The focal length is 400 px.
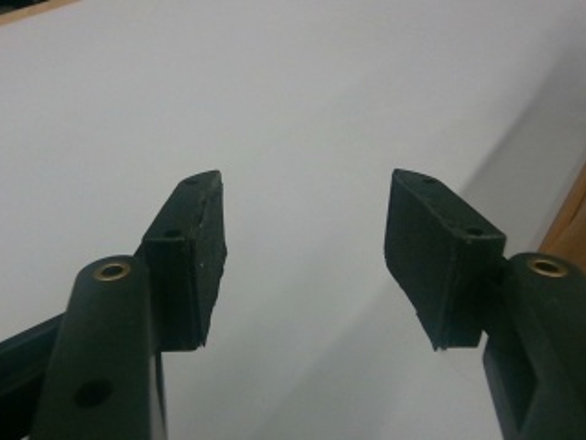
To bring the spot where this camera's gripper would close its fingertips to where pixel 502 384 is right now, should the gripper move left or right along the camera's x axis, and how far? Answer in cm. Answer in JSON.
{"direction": "right", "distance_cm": 3.5}

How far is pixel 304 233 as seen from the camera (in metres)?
0.205

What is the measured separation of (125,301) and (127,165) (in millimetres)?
183

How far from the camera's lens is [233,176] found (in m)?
0.229

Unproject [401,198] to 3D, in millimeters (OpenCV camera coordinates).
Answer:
(27, -5, 99)

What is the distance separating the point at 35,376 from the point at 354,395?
0.395 ft

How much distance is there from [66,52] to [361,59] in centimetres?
23.8

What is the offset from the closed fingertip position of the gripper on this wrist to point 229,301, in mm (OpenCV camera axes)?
(-30, 41, 69)

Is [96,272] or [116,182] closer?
[96,272]

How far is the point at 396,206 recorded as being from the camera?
0.102 meters

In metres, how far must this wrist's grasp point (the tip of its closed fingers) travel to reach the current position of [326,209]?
0.111

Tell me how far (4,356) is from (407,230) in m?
0.084

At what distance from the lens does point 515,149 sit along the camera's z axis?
26.7 centimetres

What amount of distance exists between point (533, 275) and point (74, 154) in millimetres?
242

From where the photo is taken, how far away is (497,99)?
305mm

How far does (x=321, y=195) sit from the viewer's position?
22.4 cm

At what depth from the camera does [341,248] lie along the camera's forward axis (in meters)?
0.201

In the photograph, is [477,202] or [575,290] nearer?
[575,290]

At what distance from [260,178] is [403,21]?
0.264 meters

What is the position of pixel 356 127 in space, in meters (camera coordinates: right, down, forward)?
(0.042, -0.062, 0.268)

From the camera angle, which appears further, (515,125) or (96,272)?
(515,125)

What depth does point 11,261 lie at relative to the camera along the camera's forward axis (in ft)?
0.599

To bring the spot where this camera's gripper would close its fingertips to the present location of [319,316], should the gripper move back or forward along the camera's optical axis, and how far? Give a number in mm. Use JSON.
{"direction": "forward", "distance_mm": 68}

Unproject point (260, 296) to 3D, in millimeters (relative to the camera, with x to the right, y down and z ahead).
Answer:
(-15, 34, 180)

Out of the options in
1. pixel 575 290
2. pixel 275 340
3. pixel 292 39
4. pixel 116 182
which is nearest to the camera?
pixel 575 290

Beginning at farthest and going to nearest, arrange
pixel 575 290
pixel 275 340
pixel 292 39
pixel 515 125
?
pixel 292 39
pixel 515 125
pixel 275 340
pixel 575 290

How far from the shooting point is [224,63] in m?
0.309
